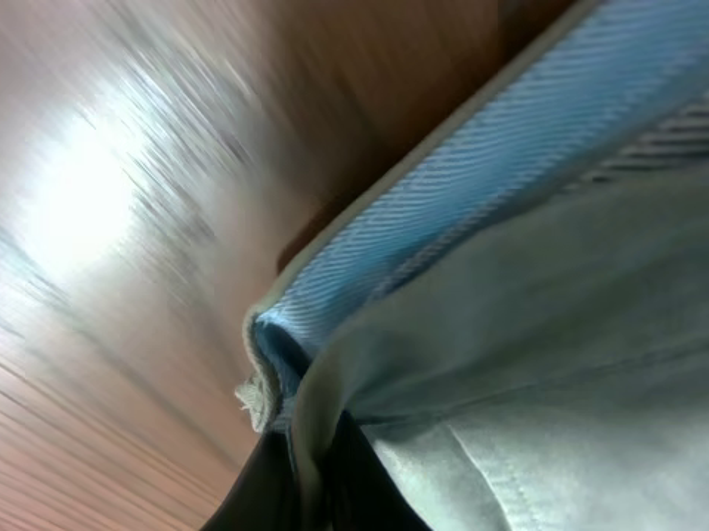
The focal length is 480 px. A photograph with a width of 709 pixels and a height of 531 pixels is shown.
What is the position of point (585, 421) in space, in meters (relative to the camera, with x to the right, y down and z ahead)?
(0.046, 0.031, 0.099)

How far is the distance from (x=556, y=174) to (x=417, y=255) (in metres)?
0.021

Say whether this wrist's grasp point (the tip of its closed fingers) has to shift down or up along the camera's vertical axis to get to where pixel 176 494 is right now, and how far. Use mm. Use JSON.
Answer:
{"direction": "down", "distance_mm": 27}

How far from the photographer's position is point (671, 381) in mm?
92

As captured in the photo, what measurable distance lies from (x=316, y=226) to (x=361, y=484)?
0.036 meters

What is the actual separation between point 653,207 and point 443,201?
0.029 m

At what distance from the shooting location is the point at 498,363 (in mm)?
87

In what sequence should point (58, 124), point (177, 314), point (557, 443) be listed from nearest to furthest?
point (58, 124), point (177, 314), point (557, 443)

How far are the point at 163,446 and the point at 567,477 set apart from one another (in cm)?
9.1

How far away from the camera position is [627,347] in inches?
3.38

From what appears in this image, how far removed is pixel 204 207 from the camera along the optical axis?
0.069 meters

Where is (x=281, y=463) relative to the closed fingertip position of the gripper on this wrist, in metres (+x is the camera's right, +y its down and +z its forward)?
(-0.001, -0.005, -0.025)

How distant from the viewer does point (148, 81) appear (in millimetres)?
58

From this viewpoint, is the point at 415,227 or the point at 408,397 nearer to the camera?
the point at 415,227

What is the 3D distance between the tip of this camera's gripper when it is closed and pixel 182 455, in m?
0.037

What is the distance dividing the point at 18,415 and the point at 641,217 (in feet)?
0.409

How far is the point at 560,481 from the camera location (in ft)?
0.358

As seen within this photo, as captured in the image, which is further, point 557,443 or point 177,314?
point 557,443

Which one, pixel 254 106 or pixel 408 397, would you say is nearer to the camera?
pixel 254 106

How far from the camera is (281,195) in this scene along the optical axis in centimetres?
6.8

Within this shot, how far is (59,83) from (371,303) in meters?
0.053

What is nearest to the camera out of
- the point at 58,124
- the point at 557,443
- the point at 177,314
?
the point at 58,124

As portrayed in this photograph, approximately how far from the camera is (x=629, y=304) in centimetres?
8.0

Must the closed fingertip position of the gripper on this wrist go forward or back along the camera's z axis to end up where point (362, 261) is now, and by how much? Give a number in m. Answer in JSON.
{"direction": "back", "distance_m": 0.024}

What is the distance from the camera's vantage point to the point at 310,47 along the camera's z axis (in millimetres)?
56

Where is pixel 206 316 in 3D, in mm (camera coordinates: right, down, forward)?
(-26, 9, 83)

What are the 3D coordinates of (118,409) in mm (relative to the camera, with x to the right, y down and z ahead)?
(-51, 31, 99)
